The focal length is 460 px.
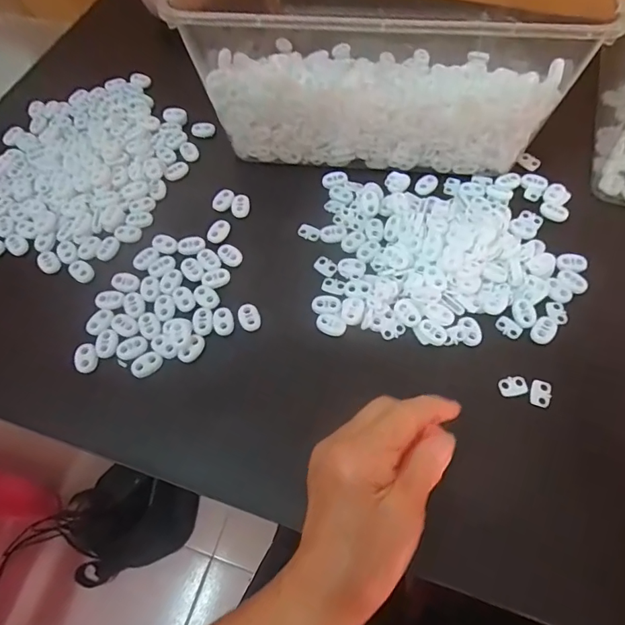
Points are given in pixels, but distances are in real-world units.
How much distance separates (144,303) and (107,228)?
0.276ft

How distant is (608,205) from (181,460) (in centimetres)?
40.4

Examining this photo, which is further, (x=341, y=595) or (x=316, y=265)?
(x=316, y=265)

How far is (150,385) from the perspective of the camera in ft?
1.110

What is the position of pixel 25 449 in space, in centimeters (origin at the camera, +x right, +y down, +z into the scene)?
(-83.2, 39.8, 133.3)

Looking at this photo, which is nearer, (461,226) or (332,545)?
(332,545)

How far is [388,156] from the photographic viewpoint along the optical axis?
0.406 m

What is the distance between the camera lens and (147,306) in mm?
360

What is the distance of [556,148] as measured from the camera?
0.418m

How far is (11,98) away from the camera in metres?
0.471

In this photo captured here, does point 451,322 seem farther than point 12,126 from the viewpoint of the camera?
No

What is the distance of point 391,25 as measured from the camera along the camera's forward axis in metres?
0.284

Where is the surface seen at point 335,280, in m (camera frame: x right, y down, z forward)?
(0.018, -0.025, 0.366)

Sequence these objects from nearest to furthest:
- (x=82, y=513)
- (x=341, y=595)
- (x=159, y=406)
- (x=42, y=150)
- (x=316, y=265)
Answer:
(x=341, y=595), (x=159, y=406), (x=316, y=265), (x=42, y=150), (x=82, y=513)

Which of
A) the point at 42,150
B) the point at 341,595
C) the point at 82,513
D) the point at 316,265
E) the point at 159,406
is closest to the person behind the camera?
the point at 341,595

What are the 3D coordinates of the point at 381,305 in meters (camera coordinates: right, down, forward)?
(0.052, -0.005, 0.346)

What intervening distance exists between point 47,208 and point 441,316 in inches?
13.55

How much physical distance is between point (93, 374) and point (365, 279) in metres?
0.217

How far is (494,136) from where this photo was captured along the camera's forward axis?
369mm

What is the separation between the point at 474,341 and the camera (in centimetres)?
33.7

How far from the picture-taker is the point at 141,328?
0.350 metres

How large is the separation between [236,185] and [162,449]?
0.765ft

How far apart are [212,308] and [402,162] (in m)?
0.211
